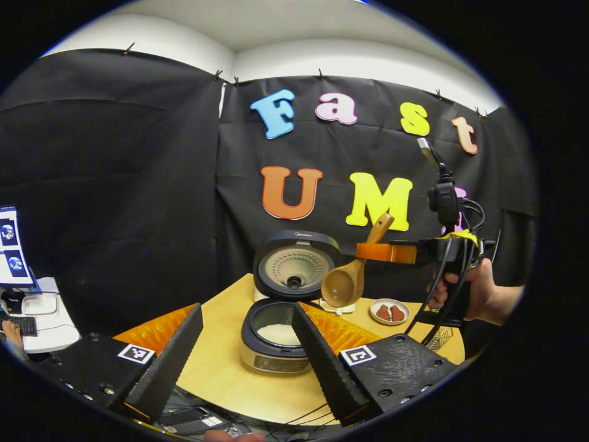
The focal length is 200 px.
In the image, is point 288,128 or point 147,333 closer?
point 147,333

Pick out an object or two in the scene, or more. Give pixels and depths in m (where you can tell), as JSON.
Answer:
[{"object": "wire mesh holder", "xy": [441, 336]}, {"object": "wooden table", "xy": [223, 368], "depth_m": 0.331}, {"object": "wooden spoon", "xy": [346, 284]}, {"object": "monitor desk", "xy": [54, 333]}, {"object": "rice cooker", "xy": [274, 344], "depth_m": 0.327}]

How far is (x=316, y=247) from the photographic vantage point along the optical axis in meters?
0.413

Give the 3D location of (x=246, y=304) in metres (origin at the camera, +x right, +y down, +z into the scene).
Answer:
(-0.165, 0.355, 0.651)

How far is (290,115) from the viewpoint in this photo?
35.89 inches

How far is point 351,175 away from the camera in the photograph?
0.903 metres

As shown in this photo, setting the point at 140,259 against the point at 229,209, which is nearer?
the point at 140,259

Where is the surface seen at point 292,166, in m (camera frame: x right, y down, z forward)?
(0.000, -0.308, 0.948)

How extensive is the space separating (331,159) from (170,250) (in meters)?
0.932

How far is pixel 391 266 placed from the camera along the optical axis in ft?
2.881

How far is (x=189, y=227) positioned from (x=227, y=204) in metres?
0.250

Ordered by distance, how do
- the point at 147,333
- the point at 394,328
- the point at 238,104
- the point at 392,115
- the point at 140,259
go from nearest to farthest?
the point at 147,333 < the point at 394,328 < the point at 140,259 < the point at 392,115 < the point at 238,104

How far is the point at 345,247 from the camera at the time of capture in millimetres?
931

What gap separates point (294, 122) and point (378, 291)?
3.528 ft

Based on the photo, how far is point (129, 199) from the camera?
0.582 metres

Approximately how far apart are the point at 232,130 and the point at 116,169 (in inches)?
26.46

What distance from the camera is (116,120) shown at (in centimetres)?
42.8

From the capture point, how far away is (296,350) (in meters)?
0.317
